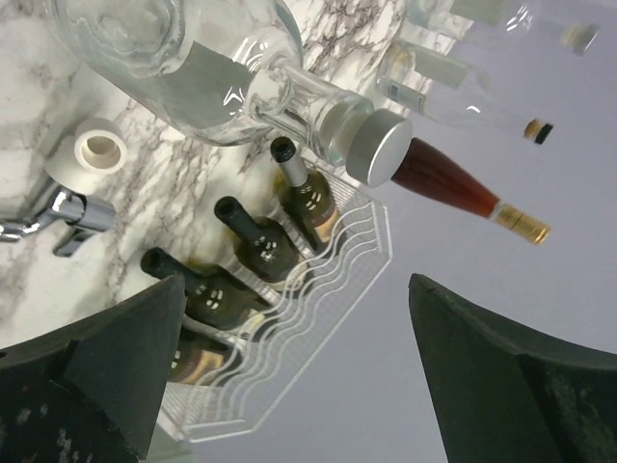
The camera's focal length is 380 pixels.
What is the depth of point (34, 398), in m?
0.068
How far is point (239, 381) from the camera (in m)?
0.618
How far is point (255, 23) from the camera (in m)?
0.178
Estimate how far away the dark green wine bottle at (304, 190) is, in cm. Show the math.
Physical size ~ 7.0 cm
Edge pixels: (283, 207), (324, 176)
Apparent size = sqrt((324 - 283)**2 + (207 - 176)**2) = 51 px
Depth = focal length * physical size / apparent size = 380 * 7.0 / 51 = 52.2 cm
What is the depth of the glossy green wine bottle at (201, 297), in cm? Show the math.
Physical size ~ 7.1 cm
Edge pixels: (188, 316), (223, 268)
Apparent size = sqrt((223 - 188)**2 + (316 - 268)**2) = 59 px
Depth = focal length * physical size / apparent size = 380 * 7.1 / 59 = 45.7 cm
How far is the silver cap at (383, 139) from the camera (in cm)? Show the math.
Physical size ~ 3.0 cm
Edge pixels: (360, 180), (397, 115)
Apparent size = sqrt((397 - 360)**2 + (180 - 115)**2) = 75 px
Depth = focal length * physical size / apparent size = 380 * 3.0 / 75 = 15.2 cm
